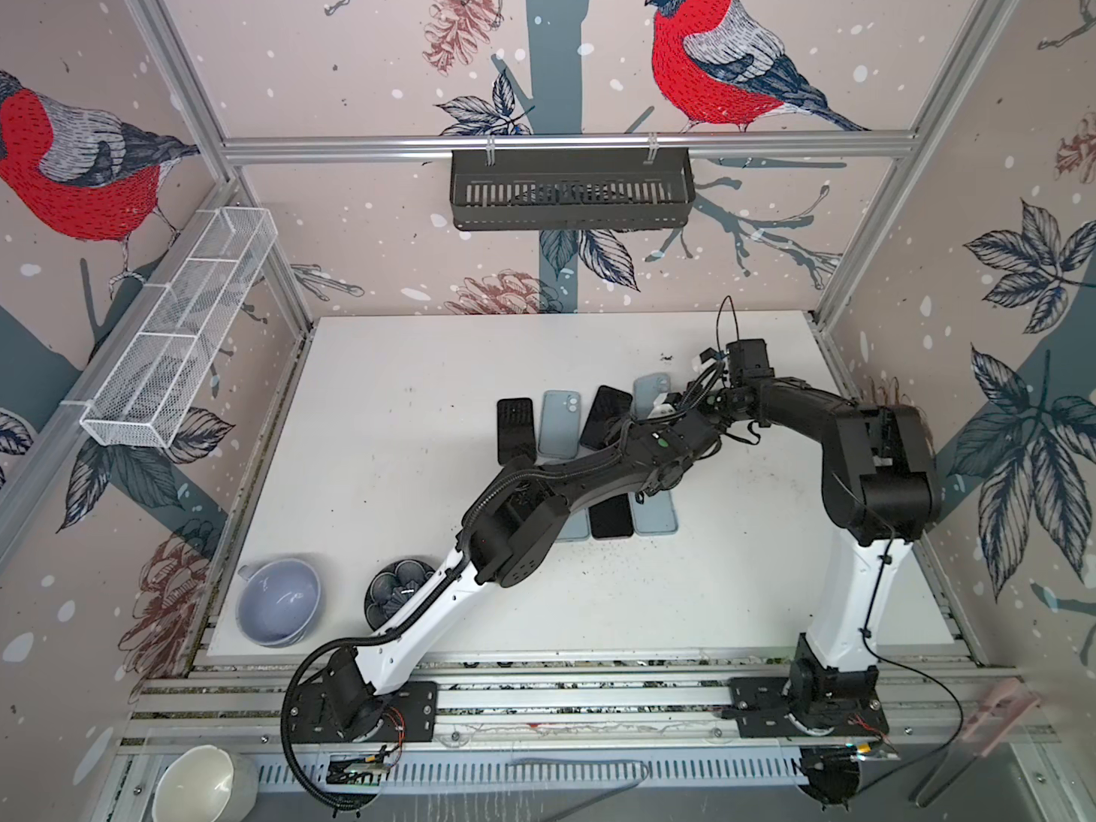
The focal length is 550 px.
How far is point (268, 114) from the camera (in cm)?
93.3
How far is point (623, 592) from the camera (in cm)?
85.4
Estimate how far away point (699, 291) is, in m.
1.24
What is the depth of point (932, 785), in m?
0.68
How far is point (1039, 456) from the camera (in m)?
0.72
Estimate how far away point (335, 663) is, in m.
0.66
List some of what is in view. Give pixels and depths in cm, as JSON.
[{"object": "pink strip tool", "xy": [1009, 702], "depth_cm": 75.1}, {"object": "white bowl", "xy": [205, 787], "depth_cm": 68.5}]
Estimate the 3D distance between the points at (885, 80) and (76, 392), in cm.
126.4
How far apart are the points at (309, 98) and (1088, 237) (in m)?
1.12
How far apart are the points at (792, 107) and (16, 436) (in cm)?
119.8
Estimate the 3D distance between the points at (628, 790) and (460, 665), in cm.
27.5
